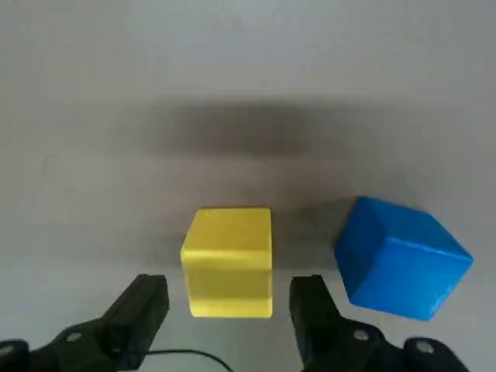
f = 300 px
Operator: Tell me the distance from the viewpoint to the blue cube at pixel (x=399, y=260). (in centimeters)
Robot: Approximately 15.3 cm.
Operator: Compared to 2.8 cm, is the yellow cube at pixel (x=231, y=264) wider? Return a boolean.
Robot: true
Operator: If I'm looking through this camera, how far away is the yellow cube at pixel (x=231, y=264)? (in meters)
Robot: Roughly 0.156 m.
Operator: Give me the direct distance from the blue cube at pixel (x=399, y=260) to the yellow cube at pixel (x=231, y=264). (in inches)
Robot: 3.4 in or so.
